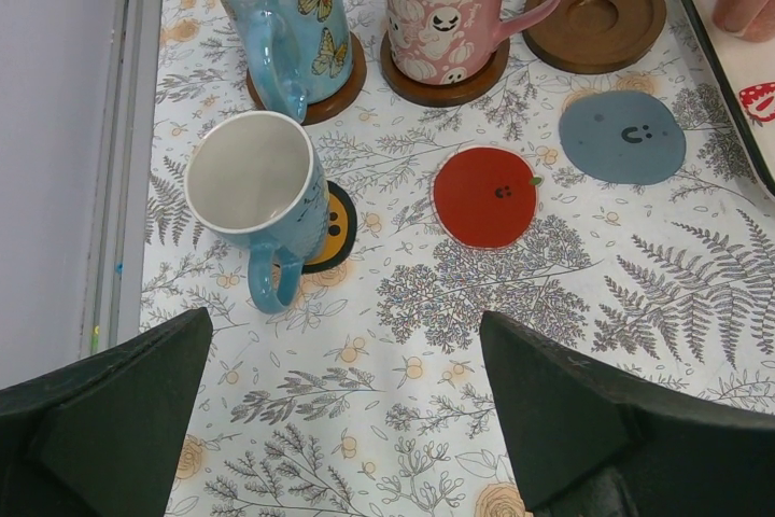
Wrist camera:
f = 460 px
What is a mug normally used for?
A mug is normally used for drinking hot drinks such as tea or coffee.
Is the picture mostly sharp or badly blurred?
Mostly sharp
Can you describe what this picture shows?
Two dark gripper fingers reach over a white surface with a leaf and flower pattern, where there are blue and pink mugs and several coasters, some with little faces.
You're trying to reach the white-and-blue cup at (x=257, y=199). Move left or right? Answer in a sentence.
In the photo, the white-and-blue cup at (x=257, y=199) is found to the left of the gripper.
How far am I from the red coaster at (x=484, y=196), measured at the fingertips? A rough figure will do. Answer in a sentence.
The red coaster at (x=484, y=196) lies roughly 24 centimetres from the fingertips.
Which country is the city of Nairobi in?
Nairobi is in Kenya.
